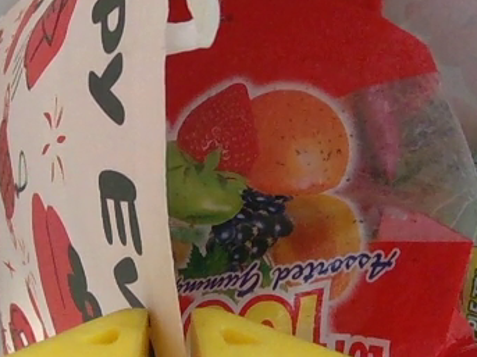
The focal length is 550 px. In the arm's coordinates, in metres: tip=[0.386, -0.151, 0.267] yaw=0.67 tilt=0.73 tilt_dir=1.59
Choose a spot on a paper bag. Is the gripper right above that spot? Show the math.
Paper bag: at (78, 157)
Going straight down, the gripper lands at: (94, 301)
Error right in the picture: about -0.007 m
Error up in the picture: about 0.033 m
Picture right, in the arm's axes = (cos(yaw), sin(yaw)) = (cos(0.67), sin(0.67)) = (0.784, 0.621)
Picture up, in the arm's axes = (-sin(yaw), cos(yaw)) = (-0.621, 0.784)
Move = error right * picture right + error up * picture up = -0.007 * (0.784, 0.621) + 0.033 * (-0.621, 0.784) = (-0.026, 0.022) m
Goal = tip + move = (0.386, -0.151) + (-0.026, 0.022) = (0.360, -0.129) m
Distance to move = sqrt((-0.026)^2 + 0.022^2) = 0.034 m
Lined up (within 0.02 m)? 0.034 >= 0.02, so no
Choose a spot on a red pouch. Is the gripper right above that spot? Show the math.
Red pouch: at (299, 60)
Going straight down, the gripper lands at: (94, 301)
Error right in the picture: about 0.069 m
Error up in the picture: about 0.064 m
Picture right, in the arm's axes = (cos(yaw), sin(yaw)) = (cos(0.67), sin(0.67)) = (0.784, 0.621)
Picture up, in the arm's axes = (-sin(yaw), cos(yaw)) = (-0.621, 0.784)
Move = error right * picture right + error up * picture up = 0.069 * (0.784, 0.621) + 0.064 * (-0.621, 0.784) = (0.014, 0.093) m
Goal = tip + move = (0.386, -0.151) + (0.014, 0.093) = (0.400, -0.058) m
Distance to move = sqrt(0.014^2 + 0.093^2) = 0.094 m
Lined up (within 0.02 m)? 0.094 >= 0.02, so no
